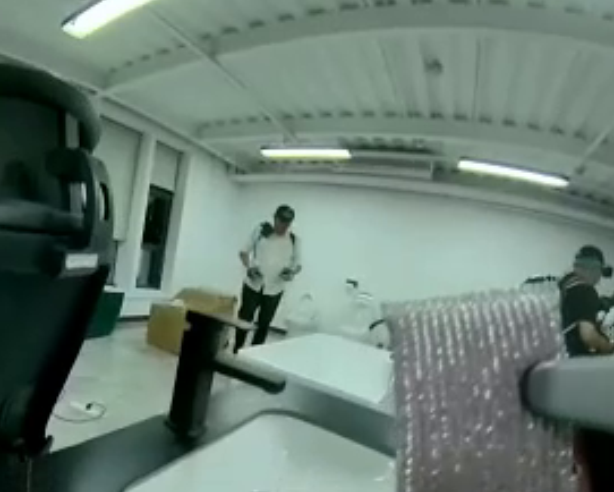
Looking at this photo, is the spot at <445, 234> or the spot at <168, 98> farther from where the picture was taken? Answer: The spot at <445, 234>
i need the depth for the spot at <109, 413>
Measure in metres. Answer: 1.58 meters
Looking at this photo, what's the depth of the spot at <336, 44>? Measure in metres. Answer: 2.84 meters
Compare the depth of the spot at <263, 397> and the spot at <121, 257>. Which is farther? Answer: The spot at <121, 257>
